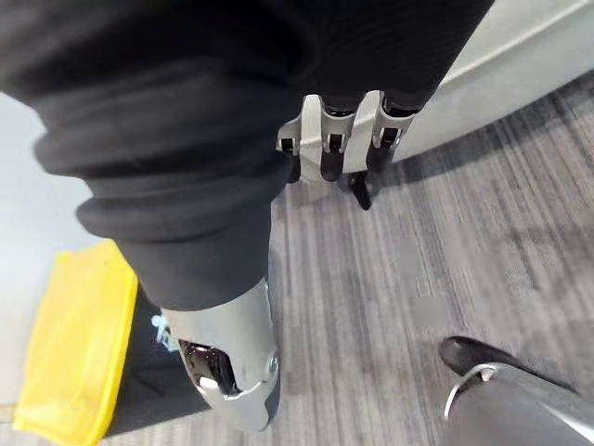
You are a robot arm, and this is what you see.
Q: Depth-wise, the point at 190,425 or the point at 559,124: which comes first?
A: point at 559,124
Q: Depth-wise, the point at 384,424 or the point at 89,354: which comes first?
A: point at 89,354
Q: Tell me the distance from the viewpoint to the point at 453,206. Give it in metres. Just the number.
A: 0.549
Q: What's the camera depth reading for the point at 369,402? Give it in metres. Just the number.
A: 0.519
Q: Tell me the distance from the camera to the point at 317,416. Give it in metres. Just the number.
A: 0.561
